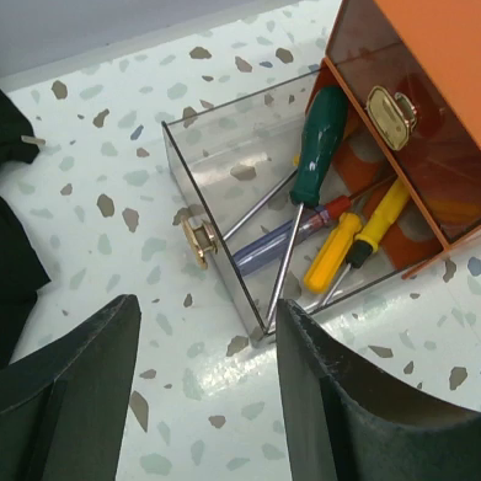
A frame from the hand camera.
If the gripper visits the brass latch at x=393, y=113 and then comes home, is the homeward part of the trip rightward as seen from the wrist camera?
no

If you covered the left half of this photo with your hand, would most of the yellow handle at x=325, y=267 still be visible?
yes

